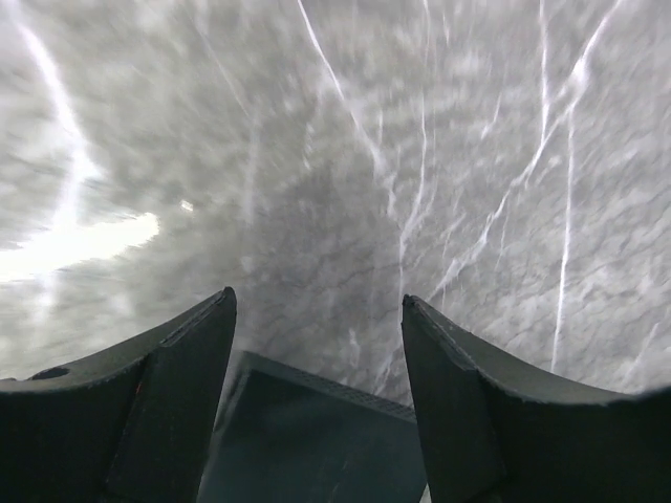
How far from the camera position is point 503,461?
6.3cm

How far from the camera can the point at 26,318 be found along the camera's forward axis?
0.521 ft

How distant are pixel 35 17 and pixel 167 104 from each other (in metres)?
0.054

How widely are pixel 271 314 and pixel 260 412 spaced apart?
0.043m

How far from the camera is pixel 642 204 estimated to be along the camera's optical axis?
25.7 cm

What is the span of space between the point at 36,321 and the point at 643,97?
1.137 ft

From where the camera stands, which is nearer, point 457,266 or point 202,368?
point 202,368

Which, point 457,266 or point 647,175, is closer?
point 457,266

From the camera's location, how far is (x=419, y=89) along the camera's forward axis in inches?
8.10

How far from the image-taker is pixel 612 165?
0.248 metres

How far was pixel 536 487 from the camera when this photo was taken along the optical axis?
0.058 meters

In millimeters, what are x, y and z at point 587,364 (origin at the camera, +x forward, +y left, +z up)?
(248, -155, -67)

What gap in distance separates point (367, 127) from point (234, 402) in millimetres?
141

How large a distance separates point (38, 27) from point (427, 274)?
0.644 ft

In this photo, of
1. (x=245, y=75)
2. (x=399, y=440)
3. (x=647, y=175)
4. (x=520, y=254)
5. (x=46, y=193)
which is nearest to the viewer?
(x=46, y=193)

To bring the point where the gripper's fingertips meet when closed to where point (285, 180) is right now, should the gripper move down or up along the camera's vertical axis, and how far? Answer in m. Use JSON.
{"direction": "up", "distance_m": 0.051}

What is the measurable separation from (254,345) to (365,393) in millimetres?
61

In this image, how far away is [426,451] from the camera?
0.113 m

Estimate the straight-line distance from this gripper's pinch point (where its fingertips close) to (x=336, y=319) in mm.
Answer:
51

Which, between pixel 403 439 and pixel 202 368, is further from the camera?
pixel 403 439

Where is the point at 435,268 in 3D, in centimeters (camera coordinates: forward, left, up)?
(21.3, -5.3, -0.8)

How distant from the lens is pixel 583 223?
9.54 inches

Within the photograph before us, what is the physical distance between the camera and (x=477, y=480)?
74 mm

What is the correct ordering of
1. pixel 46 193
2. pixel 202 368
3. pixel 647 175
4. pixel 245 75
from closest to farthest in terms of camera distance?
pixel 202 368, pixel 46 193, pixel 245 75, pixel 647 175

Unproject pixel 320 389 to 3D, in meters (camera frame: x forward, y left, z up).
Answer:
(0.191, 0.006, -0.063)

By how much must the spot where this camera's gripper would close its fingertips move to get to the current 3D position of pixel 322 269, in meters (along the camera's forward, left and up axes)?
(0.045, 0.000, 0.010)

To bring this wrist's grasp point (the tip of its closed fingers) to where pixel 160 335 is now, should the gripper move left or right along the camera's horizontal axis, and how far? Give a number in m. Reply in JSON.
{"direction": "left", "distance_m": 0.036}
